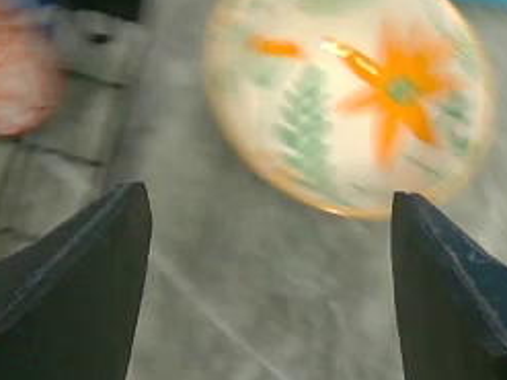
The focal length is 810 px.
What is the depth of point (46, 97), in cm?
27.5
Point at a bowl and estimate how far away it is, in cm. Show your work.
Position in the image: (347, 77)
Edge pixels: (206, 82), (491, 82)
Apparent size = 491 - 206 = 285 px
Physical size ≈ 12.2 cm
Depth = focal length · physical size / apparent size = 810 · 12.2 / 285 = 34.7 cm
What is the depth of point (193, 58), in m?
0.376
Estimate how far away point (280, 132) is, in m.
0.364
